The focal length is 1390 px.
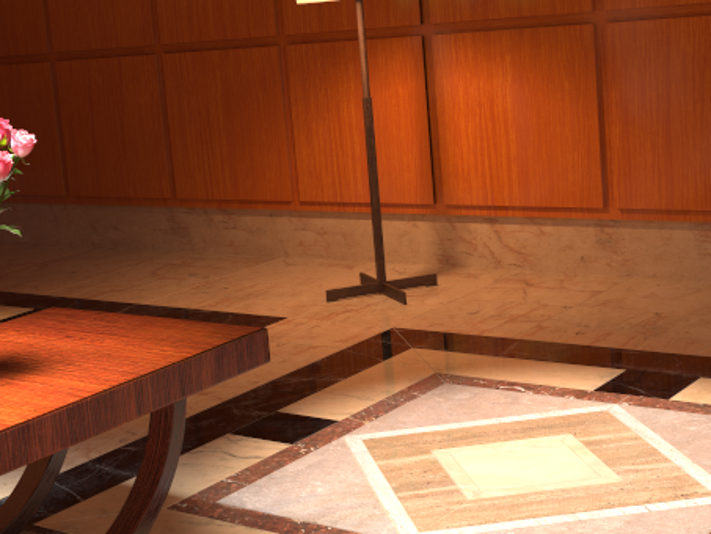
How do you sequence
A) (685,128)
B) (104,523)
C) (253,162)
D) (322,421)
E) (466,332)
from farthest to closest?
(253,162), (685,128), (466,332), (322,421), (104,523)

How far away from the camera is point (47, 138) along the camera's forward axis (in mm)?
7647

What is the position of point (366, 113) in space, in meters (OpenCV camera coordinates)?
(0.04, -0.63, 5.77)

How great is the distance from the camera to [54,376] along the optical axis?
2.94 meters

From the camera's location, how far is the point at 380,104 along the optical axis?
635cm

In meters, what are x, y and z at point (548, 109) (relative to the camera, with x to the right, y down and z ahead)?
(0.79, -0.66, 5.89)

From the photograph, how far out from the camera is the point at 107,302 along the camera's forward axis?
20.3 ft

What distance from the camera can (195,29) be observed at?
22.6ft

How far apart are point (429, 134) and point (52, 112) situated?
2.40 meters

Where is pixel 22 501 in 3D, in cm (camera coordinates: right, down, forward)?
(-80, 57, 332)

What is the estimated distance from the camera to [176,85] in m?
7.02

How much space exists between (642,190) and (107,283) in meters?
2.52

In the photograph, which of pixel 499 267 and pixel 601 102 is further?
pixel 499 267

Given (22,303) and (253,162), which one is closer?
(22,303)

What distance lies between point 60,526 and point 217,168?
143 inches

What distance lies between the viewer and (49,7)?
743 cm

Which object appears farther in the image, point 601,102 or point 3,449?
point 601,102

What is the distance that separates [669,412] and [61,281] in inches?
138

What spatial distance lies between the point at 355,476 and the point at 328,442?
1.02ft

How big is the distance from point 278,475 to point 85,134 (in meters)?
4.07

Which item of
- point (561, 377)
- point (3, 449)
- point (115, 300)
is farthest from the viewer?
point (115, 300)

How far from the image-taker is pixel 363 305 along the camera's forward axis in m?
5.75

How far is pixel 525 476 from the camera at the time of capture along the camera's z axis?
3696mm
